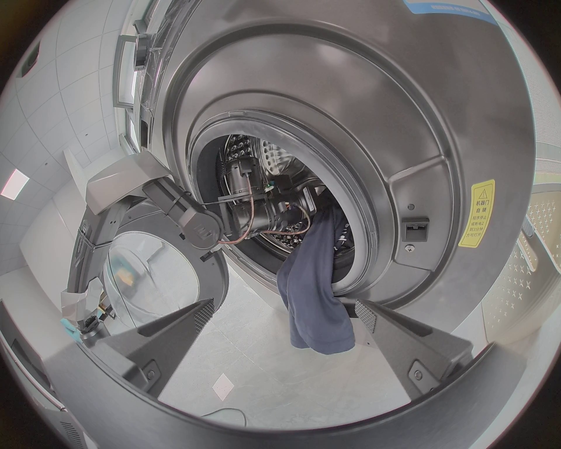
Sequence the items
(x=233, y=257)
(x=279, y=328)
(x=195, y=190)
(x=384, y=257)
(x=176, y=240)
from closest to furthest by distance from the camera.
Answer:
(x=384, y=257) → (x=195, y=190) → (x=176, y=240) → (x=233, y=257) → (x=279, y=328)

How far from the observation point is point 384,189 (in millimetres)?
97

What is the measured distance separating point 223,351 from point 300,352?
1.233 ft

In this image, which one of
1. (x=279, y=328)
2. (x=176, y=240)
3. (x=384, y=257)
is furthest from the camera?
(x=279, y=328)

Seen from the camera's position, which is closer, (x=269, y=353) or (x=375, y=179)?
(x=375, y=179)

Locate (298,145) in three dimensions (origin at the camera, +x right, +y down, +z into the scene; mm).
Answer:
(13, -60, 107)

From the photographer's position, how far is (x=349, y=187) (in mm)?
109

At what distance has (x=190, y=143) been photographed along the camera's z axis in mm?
185

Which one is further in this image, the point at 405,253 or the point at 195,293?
the point at 195,293

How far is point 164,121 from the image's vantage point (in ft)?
0.550

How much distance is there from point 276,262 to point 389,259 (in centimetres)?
26.8

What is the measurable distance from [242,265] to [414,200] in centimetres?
41.0

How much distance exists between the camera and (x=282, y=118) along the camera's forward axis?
0.101 m

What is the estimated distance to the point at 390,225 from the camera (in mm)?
110

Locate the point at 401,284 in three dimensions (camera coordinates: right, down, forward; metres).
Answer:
(0.139, 0.069, 0.139)

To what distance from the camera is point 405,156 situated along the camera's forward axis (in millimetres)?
73

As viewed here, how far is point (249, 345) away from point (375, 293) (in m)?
0.606

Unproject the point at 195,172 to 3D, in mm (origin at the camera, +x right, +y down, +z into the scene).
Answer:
(-138, -83, 218)

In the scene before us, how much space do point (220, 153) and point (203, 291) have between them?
0.351 metres

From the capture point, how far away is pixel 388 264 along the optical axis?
135 millimetres

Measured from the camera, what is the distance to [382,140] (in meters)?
0.076

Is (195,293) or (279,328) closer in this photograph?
(195,293)

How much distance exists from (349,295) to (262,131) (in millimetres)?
251
